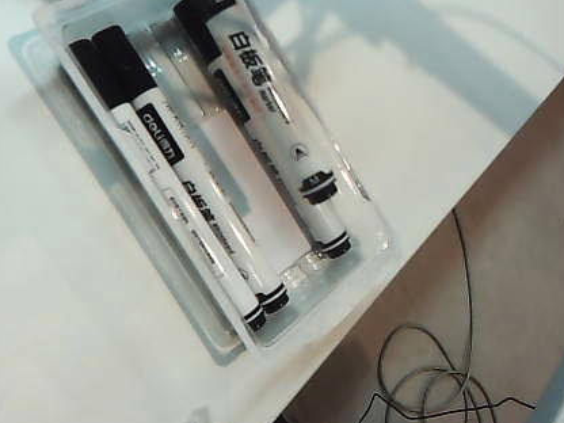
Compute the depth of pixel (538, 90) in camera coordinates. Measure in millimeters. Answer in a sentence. Measured from the camera, pixel (538, 90) is 451 mm away.
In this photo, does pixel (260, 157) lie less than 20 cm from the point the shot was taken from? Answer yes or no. no
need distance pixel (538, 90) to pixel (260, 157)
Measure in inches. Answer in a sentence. The segment joining pixel (538, 90) and pixel (260, 157) has a length of 10.2 in.
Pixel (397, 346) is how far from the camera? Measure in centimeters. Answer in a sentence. Pixel (397, 346) is at a depth of 131.5 cm.
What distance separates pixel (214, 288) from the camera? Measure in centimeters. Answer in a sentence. Looking through the camera, pixel (214, 288) is about 26.0 cm away.
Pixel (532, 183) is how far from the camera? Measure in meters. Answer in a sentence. The distance from the camera to pixel (532, 183) is 1.684 m.
